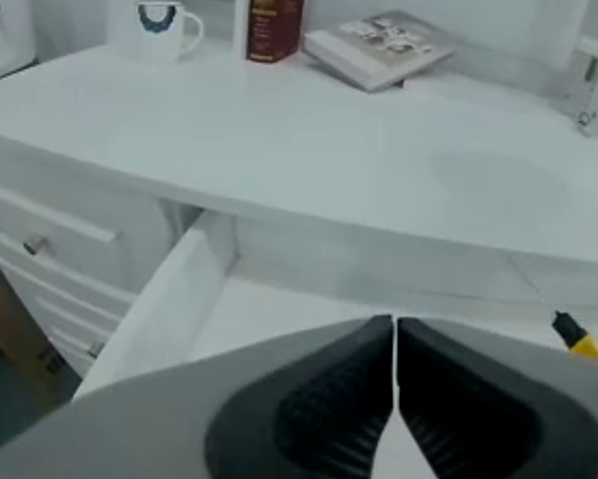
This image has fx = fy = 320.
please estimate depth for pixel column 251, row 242 Roughly 0.363 meters.
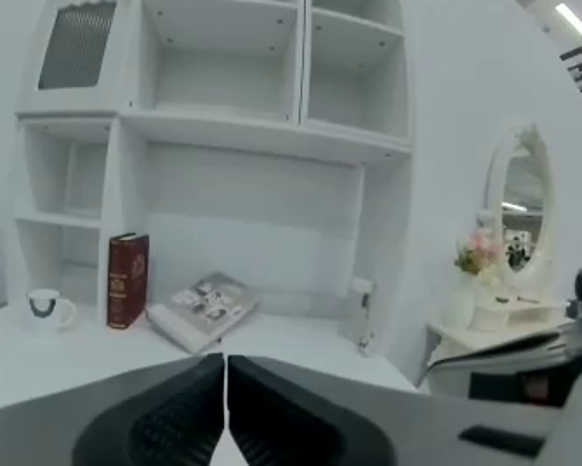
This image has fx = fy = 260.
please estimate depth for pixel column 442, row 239 Roughly 0.973 meters.
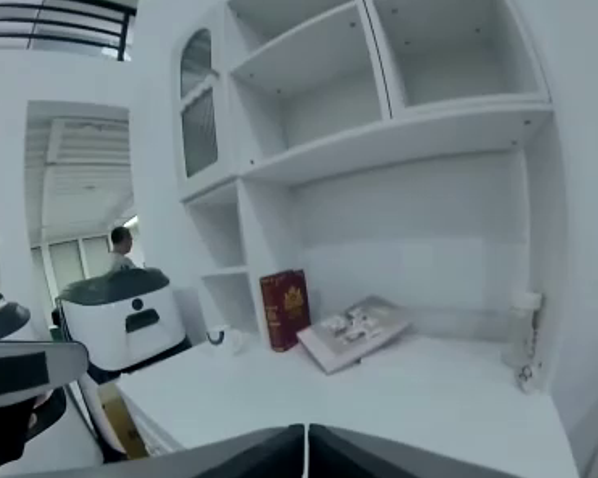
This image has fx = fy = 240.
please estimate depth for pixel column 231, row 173 Roughly 0.680 meters.
